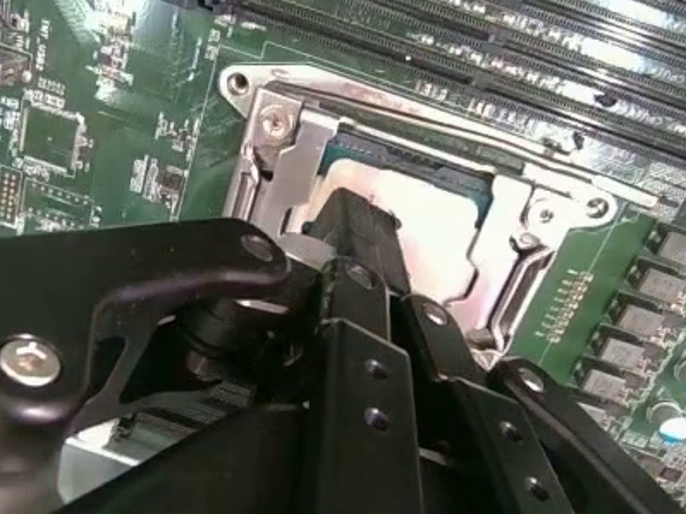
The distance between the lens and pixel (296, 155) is 16.8 cm.
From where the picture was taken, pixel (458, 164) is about 16.9 cm away.
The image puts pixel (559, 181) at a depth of 17.1 cm.
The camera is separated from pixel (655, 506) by 9.9 cm.
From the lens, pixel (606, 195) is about 17.2 cm away.
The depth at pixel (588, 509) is 10.2 cm.
